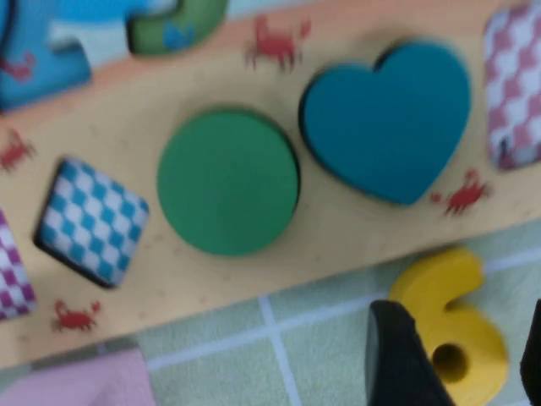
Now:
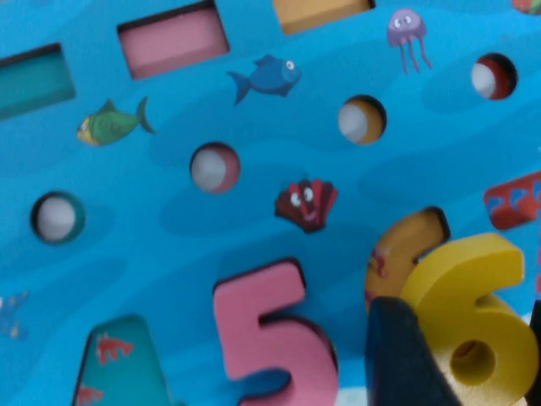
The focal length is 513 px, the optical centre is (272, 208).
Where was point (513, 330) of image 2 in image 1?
moved
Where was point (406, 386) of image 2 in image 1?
on the gripper
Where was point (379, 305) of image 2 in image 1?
on the gripper
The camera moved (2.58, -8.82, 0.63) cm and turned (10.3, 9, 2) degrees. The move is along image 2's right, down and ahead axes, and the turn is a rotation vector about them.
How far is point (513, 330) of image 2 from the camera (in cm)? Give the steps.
Match in image 1: it moved, so can't triangulate
Depth ≈ 11.1 cm
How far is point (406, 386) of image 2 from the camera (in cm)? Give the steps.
Match in image 1: it moves with the camera, so can't triangulate
Depth ≈ 7.8 cm
